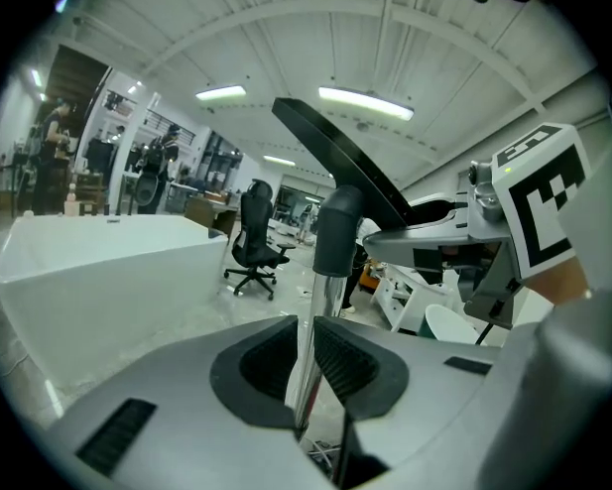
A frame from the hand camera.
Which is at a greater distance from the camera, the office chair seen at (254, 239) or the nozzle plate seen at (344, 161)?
The office chair is the farther one.
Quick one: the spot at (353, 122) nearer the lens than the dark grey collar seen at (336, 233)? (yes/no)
no
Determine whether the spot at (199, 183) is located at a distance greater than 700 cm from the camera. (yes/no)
no
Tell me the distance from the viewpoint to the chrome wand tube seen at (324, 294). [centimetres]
Roughly 14.0 cm from the viewpoint.
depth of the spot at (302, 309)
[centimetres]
I'd say 156.2 cm.
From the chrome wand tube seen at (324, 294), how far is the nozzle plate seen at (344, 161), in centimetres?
12.8 cm or so.
